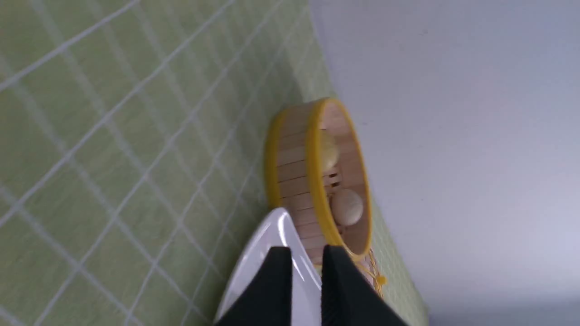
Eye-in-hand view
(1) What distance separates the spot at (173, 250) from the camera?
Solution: approximately 12.4 inches
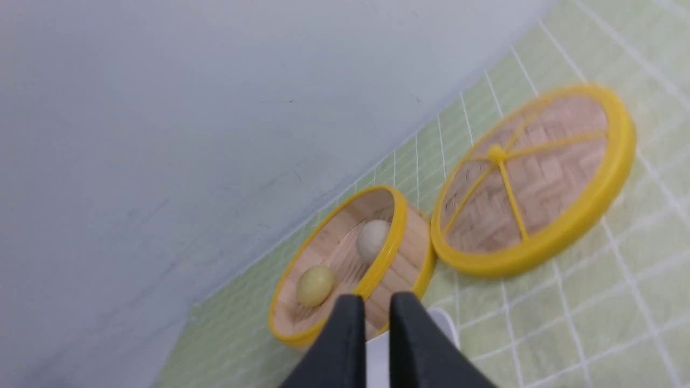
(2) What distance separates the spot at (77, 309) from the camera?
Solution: approximately 45.6 inches
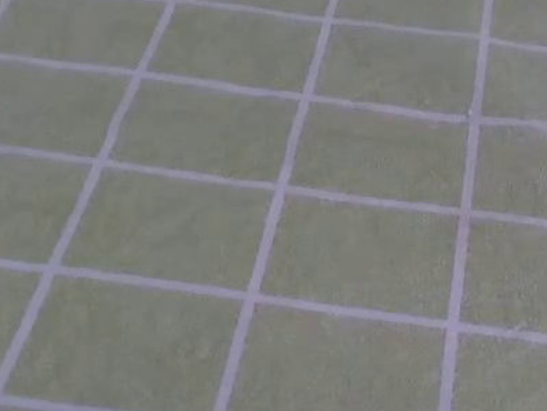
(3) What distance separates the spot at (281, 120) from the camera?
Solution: approximately 13.2 inches
